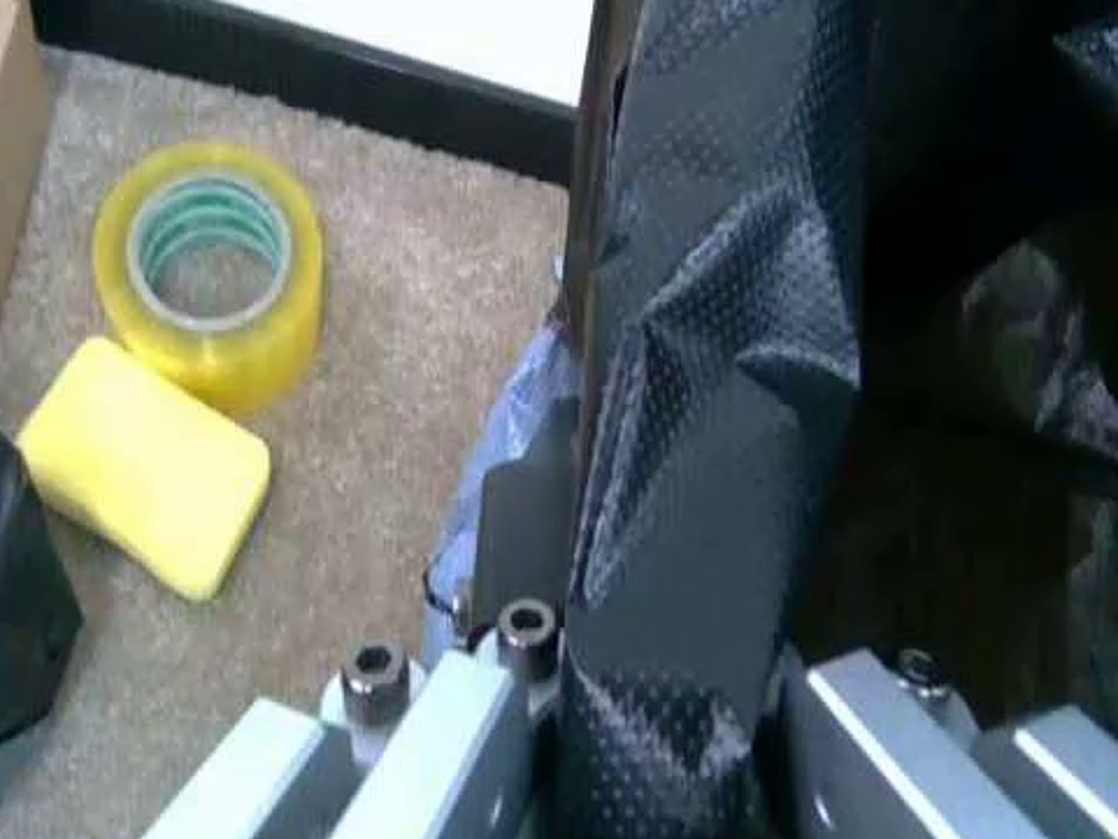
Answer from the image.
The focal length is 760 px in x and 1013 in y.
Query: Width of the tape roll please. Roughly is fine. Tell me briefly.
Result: 117 mm or so.
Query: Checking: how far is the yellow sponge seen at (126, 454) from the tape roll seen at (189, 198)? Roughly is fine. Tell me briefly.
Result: approx 125 mm
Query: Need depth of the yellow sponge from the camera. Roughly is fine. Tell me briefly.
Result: 379 mm, roughly.
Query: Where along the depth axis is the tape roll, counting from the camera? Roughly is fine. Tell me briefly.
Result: I'd say 436 mm.
